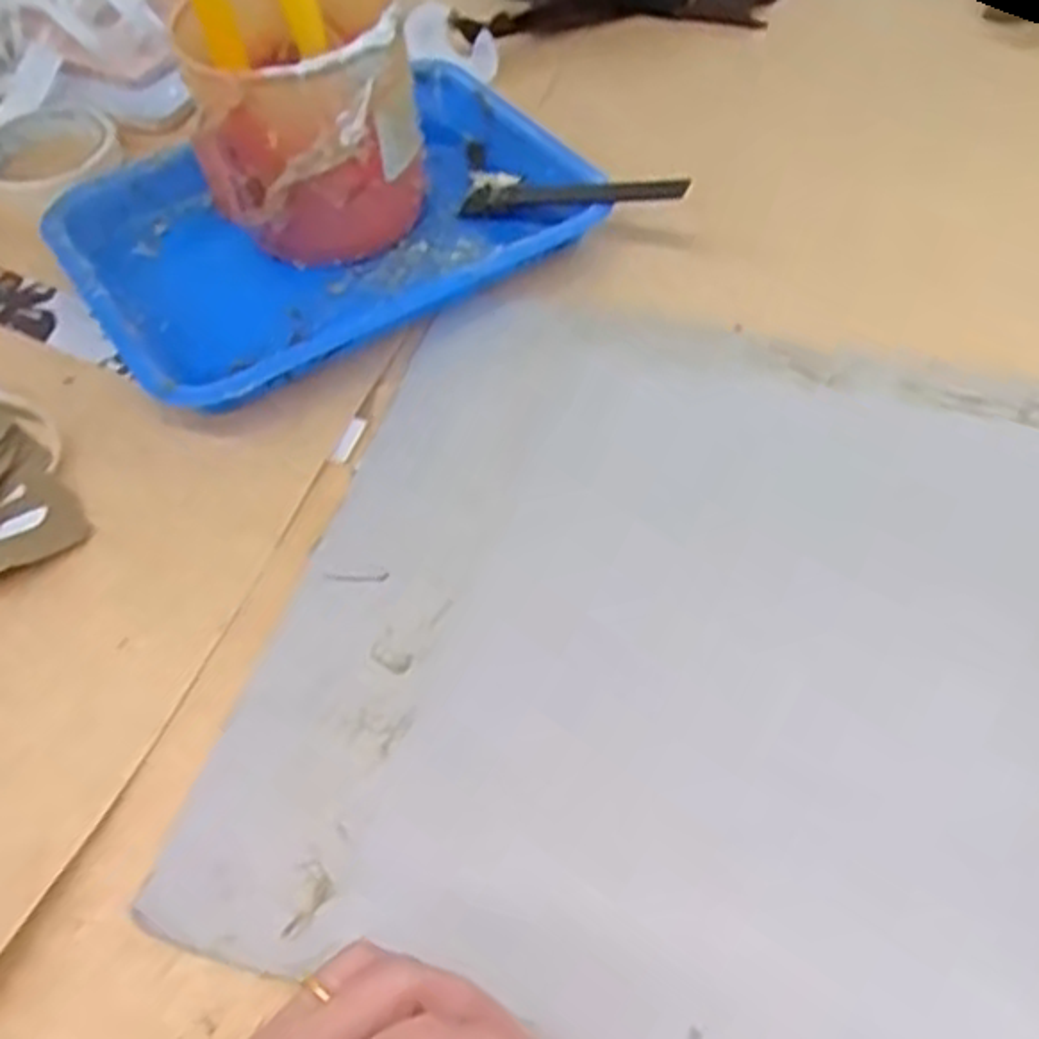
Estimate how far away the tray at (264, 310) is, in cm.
62.0
